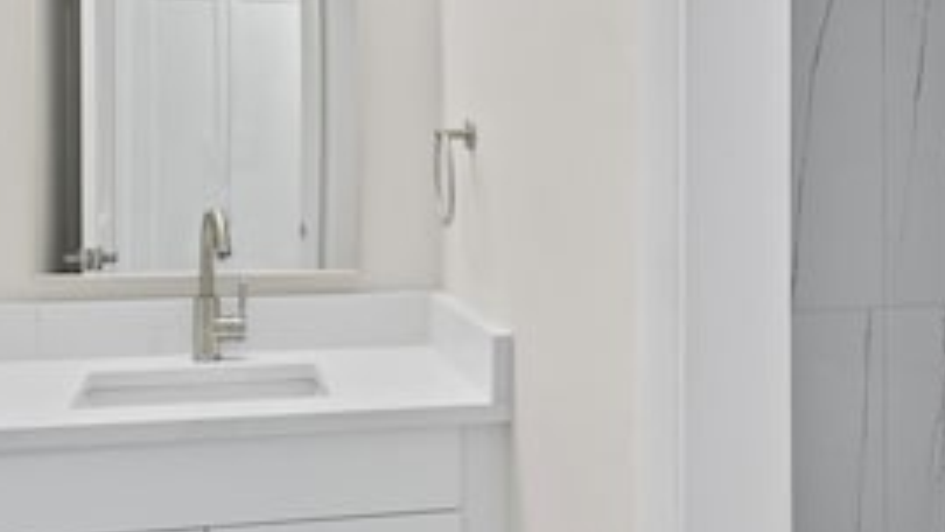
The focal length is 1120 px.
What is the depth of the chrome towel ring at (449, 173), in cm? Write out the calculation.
Edges: (450, 126), (450, 224)
Actual span ≈ 21.1 cm
Span in the image = 224 - 126 = 98 px
Depth = focal length × actual span / span in the image = 1120 × 21.1 / 98 = 241.1 cm
